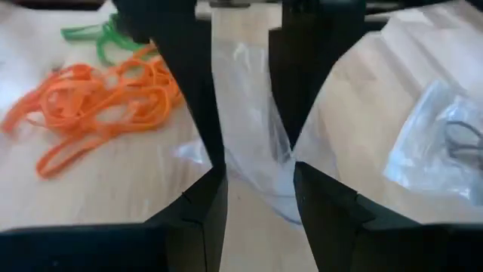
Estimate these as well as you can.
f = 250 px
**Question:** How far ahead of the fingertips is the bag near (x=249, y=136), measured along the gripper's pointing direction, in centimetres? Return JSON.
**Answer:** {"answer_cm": 8.1}

